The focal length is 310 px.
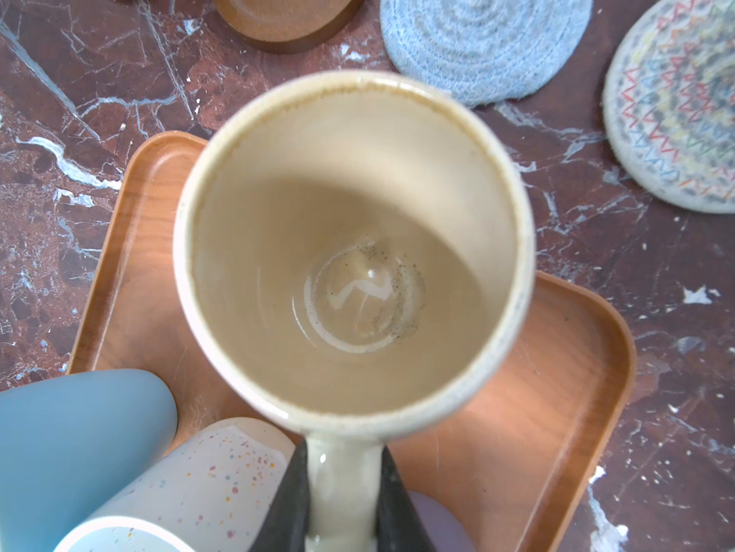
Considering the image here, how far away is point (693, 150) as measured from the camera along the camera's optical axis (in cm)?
16.8

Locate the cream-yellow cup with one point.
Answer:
(352, 249)

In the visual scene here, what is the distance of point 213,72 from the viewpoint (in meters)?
0.198

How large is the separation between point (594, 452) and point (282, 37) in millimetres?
270

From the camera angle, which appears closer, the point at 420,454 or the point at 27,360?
the point at 420,454

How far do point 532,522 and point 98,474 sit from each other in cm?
22.4

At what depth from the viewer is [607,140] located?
0.177 meters

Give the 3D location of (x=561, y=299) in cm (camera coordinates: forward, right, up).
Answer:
(17.5, 10.1, -1.2)

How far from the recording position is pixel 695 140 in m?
0.168

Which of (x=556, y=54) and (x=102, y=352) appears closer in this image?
(x=556, y=54)

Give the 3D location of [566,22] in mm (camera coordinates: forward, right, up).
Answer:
(172, 101, 122)

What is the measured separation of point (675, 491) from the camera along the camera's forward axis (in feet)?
0.580

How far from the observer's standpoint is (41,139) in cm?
21.2

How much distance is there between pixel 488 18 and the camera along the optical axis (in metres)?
0.176

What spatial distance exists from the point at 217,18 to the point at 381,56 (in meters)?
0.113

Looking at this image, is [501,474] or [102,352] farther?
[102,352]

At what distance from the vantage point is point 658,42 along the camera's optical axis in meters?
0.169

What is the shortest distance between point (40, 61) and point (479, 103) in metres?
0.314
